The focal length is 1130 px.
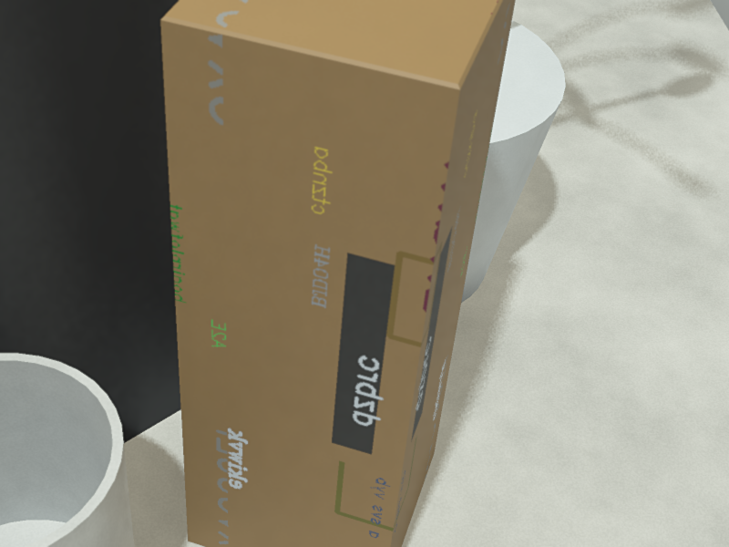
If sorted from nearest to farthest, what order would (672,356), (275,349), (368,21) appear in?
(368,21), (275,349), (672,356)

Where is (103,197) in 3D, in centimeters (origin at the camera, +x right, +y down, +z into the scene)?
(-8.2, -2.4, 35.6)

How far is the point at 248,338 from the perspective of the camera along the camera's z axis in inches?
12.78

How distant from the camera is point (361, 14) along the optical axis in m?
0.27

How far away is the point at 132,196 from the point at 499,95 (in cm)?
15.8

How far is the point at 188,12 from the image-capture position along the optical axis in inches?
10.47

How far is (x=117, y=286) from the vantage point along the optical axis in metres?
0.38

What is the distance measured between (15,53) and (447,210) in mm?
124

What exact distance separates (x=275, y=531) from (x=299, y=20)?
187 mm

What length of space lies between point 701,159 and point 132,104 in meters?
0.36

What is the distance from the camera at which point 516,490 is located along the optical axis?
430mm

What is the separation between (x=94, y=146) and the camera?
1.120ft

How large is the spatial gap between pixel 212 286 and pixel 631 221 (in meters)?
0.30

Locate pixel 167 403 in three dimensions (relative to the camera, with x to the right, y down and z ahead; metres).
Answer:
(-0.076, 0.050, 0.439)

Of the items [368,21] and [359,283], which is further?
[359,283]

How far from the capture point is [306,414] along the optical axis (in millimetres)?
338

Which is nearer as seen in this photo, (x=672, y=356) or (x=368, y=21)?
(x=368, y=21)

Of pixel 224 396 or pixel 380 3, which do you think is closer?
pixel 380 3

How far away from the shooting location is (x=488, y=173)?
0.43 metres

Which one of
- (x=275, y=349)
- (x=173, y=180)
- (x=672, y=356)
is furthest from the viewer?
(x=672, y=356)

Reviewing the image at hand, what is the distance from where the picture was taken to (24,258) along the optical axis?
0.35m

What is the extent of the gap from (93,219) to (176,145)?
0.08 meters

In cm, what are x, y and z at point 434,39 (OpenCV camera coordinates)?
(1.6, -5.5, 26.5)
